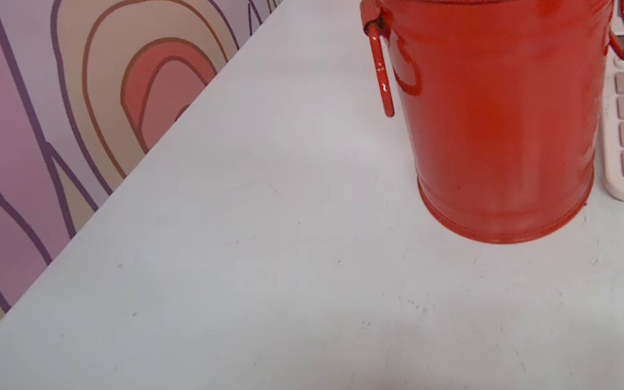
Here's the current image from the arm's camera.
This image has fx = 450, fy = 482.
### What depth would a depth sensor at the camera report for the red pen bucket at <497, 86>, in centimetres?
14.1 cm

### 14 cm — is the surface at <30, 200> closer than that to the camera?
No

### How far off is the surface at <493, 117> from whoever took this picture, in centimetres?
15.1 cm

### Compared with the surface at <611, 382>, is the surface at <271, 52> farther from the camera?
Yes

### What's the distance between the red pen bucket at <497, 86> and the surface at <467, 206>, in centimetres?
6.4 cm

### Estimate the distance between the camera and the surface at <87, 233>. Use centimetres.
30.3 cm

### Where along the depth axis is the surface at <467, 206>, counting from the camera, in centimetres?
19.2 cm

